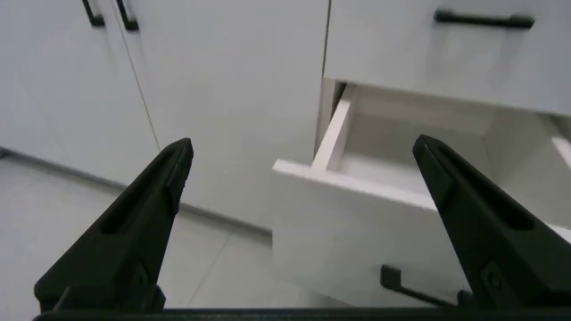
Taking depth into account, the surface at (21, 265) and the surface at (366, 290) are 87.8cm apart.
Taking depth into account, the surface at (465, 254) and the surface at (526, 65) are 39.2cm apart.
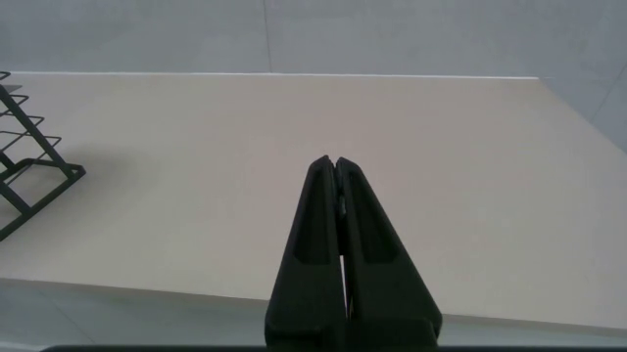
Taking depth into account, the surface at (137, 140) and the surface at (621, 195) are 68.6cm apart.
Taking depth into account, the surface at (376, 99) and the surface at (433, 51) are 25.7cm apart.
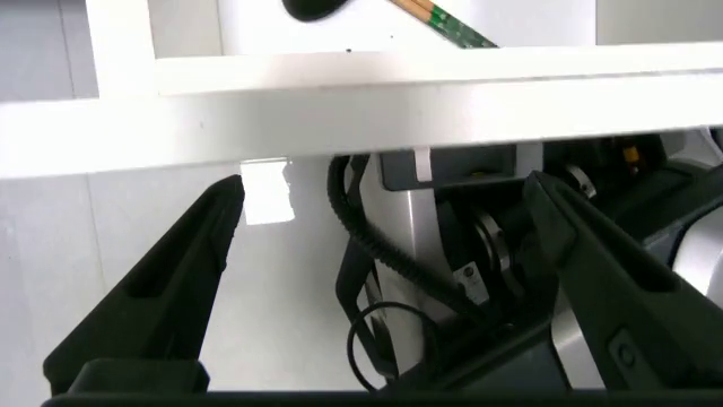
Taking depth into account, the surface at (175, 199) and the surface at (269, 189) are 13.9cm apart.
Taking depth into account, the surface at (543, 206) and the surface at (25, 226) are 67.5cm apart.
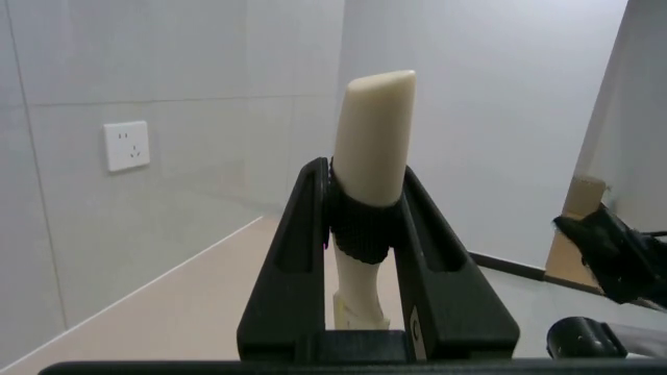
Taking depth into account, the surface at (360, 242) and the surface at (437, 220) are 2.3cm apart.
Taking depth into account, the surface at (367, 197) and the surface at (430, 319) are 3.6cm apart.
